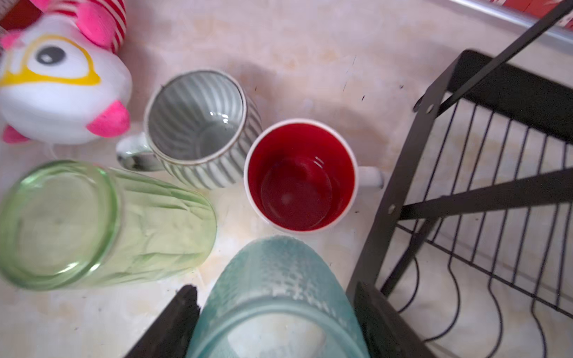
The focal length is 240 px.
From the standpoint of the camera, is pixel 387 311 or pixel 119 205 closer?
pixel 387 311

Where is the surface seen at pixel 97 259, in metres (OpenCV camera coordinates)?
(-0.093, 0.037, 0.113)

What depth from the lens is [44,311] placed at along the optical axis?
22.3cm

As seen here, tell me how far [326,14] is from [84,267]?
348mm

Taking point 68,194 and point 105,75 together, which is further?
point 105,75

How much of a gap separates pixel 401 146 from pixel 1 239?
315 mm

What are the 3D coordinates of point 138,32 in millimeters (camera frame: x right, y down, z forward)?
(-198, -182, 298)

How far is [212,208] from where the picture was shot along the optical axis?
24.8 cm

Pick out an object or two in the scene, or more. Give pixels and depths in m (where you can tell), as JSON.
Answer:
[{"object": "teal tumbler", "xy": [278, 331]}, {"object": "red-inside mug", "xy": [300, 177], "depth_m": 0.247}]

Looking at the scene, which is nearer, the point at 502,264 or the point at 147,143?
the point at 147,143

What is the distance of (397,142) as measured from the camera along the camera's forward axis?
0.880ft

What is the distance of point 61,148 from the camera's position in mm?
261

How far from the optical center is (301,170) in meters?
0.248

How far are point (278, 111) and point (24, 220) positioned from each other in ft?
0.734

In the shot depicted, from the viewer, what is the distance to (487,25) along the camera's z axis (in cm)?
31.2

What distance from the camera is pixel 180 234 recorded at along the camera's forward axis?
17.2 cm

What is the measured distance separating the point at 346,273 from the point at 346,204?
3.77 inches

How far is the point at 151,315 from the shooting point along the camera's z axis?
0.225 meters
